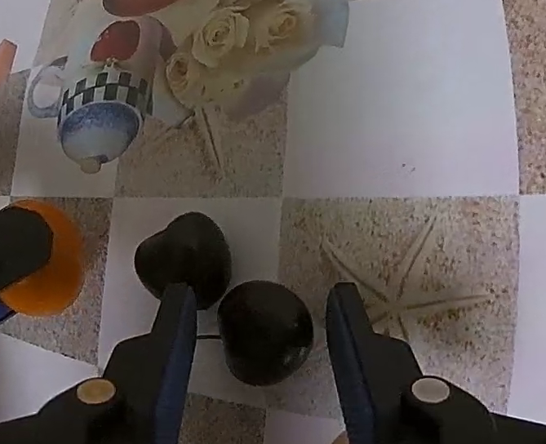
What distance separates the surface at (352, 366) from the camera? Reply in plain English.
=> The distance between the camera and the surface at (352, 366) comes out to 9.0 cm.
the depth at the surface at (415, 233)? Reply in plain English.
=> Along the camera's viewing axis, the surface at (415, 233) is 12.7 cm out.
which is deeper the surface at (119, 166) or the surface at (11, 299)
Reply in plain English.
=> Looking at the surface at (119, 166) and the surface at (11, 299), the one further back is the surface at (119, 166).
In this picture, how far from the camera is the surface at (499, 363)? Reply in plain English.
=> The z-distance from the camera to the surface at (499, 363) is 11.3 cm.
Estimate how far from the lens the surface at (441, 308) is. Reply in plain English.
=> The depth of the surface at (441, 308) is 12.2 cm.
